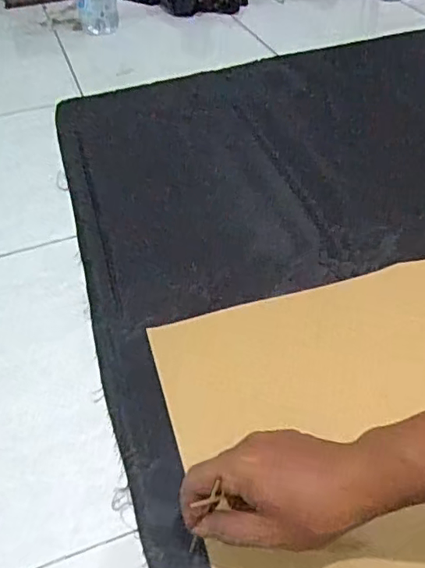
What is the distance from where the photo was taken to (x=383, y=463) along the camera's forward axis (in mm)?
341

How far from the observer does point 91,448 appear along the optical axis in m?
0.51

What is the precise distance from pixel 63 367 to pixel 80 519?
16.2 cm

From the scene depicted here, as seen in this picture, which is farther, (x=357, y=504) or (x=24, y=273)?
(x=24, y=273)

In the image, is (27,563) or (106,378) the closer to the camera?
(27,563)

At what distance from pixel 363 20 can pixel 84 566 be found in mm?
1340

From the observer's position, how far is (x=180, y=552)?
0.44 m

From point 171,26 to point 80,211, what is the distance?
0.72 metres

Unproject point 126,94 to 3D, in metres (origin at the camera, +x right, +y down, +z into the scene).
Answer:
(-0.154, -0.341, 1.005)

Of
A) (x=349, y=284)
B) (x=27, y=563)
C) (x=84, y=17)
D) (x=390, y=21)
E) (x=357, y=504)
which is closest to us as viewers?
(x=357, y=504)

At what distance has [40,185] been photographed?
806 millimetres

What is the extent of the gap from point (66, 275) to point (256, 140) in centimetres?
37.5

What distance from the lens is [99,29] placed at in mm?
1207

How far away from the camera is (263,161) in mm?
847

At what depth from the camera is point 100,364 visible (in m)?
0.57

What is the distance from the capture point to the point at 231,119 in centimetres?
89.9

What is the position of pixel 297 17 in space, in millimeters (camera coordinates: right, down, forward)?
(211, -661, 1374)

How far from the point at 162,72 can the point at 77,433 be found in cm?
96.1

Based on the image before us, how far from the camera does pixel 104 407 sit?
1.763 feet

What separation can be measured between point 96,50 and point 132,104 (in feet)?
1.13

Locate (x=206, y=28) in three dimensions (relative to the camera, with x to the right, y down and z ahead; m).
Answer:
(-0.014, -0.578, 1.256)

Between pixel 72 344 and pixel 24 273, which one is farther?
pixel 24 273

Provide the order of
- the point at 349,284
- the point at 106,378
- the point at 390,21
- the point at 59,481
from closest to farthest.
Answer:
the point at 59,481 < the point at 106,378 < the point at 349,284 < the point at 390,21
